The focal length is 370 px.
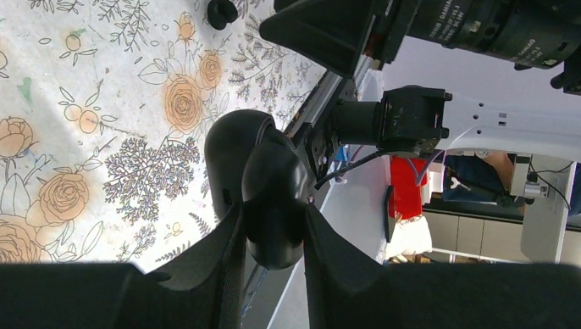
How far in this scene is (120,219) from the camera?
22.3 cm

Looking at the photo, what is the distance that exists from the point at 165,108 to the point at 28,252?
4.67 inches

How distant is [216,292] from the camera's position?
7.1 centimetres

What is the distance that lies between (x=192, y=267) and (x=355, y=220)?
2.081 feet

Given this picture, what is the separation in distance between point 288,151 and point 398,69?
72.7 cm

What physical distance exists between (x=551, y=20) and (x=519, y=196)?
898 millimetres

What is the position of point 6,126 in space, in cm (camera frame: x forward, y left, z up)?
(16.3, 13.1, 1.7)

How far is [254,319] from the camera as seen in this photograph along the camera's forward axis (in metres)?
0.378

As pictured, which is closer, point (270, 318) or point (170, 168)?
point (170, 168)

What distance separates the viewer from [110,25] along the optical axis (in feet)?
0.678

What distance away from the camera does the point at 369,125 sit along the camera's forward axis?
49.6cm

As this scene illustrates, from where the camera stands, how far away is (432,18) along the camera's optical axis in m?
0.234

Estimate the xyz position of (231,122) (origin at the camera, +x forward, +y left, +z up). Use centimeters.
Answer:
(13.5, 2.2, 1.6)

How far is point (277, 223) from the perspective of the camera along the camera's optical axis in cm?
12.8

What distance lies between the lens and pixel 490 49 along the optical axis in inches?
9.52

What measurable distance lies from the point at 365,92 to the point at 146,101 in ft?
1.673

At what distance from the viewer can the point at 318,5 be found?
24.2 centimetres

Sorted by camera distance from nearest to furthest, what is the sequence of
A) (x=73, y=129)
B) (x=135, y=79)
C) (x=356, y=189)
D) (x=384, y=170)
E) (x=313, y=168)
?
(x=73, y=129), (x=135, y=79), (x=313, y=168), (x=356, y=189), (x=384, y=170)

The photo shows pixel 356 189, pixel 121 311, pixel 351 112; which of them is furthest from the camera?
pixel 356 189

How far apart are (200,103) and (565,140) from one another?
40.5cm

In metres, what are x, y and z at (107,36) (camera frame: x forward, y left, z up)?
(0.206, 0.105, 0.074)

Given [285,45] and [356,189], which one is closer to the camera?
[285,45]
